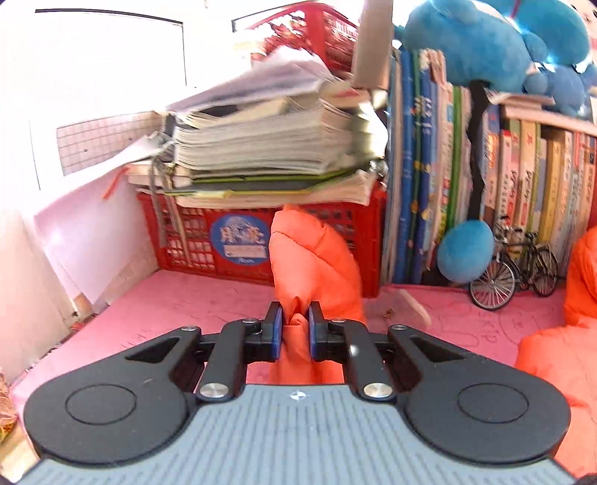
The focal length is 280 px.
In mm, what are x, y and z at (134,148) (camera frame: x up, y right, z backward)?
(159, -280, -399)

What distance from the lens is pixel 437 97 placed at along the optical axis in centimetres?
24.5

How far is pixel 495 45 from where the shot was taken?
0.661 feet

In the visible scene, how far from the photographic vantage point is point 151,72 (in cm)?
42.7

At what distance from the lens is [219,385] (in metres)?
0.064

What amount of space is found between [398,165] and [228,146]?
189mm

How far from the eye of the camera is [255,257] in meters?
0.386

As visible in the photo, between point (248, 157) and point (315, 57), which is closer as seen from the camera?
point (315, 57)

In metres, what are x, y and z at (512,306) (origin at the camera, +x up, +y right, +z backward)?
(-0.082, 0.271, -0.269)

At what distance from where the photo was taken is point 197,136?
30.4 centimetres

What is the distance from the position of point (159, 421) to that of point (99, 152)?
0.452m

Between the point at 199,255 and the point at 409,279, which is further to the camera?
the point at 199,255

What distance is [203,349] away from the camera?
0.088 meters

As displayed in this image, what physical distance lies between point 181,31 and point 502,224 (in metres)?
0.722

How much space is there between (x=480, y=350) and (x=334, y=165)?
0.242m

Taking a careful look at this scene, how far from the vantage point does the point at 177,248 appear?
1.419 ft

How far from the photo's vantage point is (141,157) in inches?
15.31

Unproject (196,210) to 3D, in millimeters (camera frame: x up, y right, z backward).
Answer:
(45, -148, -391)

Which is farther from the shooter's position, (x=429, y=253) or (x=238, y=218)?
(x=238, y=218)

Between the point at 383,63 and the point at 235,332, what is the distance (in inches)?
11.39

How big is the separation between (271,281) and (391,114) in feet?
0.873
